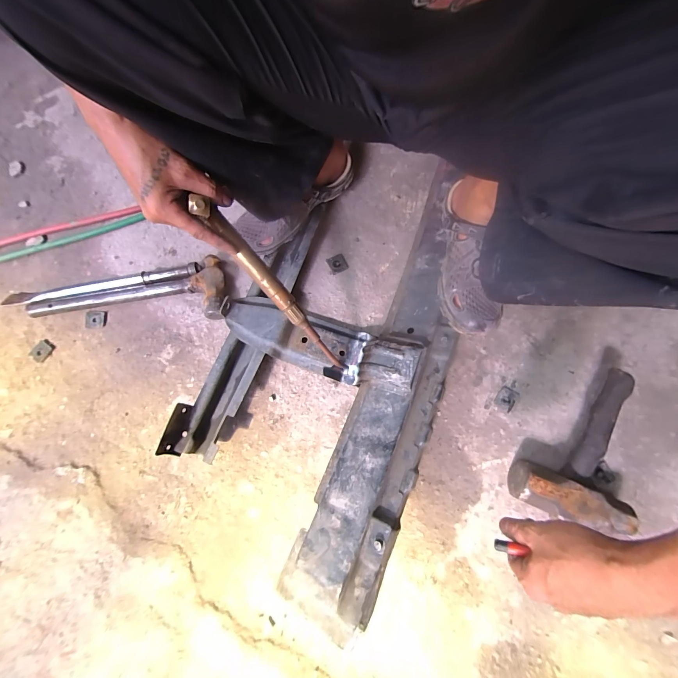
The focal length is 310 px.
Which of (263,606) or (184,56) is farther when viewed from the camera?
(263,606)

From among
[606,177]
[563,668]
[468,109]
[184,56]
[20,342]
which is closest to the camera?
[606,177]

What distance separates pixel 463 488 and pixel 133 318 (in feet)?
2.15

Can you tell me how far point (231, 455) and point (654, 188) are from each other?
569 millimetres

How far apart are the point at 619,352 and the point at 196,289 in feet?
2.50

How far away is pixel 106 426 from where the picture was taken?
53.0cm

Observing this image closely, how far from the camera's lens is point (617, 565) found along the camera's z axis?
21.9 centimetres

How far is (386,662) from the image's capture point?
452 mm

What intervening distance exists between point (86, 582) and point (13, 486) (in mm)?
200

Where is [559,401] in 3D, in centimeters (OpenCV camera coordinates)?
(37.9, 10.8, 52.5)

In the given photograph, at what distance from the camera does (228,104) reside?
0.897 ft

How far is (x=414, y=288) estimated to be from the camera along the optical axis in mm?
513

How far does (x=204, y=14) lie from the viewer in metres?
0.22

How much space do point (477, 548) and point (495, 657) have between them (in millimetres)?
147

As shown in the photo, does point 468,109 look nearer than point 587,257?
No

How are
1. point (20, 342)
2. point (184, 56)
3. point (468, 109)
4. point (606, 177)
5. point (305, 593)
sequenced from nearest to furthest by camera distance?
point (606, 177) < point (184, 56) < point (468, 109) < point (305, 593) < point (20, 342)

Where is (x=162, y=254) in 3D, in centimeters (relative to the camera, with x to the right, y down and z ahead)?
(-34.5, -16.5, 59.7)

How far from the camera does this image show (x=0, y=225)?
24.23 inches

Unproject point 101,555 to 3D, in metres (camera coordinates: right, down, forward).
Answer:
(-0.366, 0.334, 0.471)

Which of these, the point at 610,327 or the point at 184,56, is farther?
the point at 610,327

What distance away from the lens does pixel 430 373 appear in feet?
1.51

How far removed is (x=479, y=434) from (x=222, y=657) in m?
0.51

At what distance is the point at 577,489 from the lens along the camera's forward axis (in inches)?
17.52
